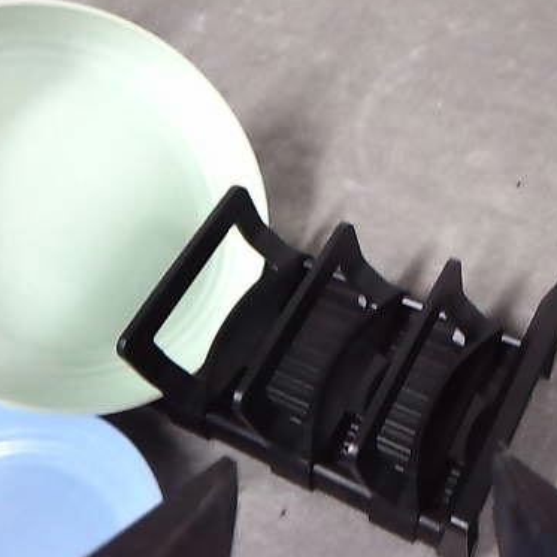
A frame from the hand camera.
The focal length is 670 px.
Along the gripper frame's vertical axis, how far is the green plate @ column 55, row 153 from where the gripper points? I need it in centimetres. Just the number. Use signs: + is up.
2.6

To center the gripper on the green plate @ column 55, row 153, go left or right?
left

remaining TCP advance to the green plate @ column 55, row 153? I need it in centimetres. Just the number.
24.0

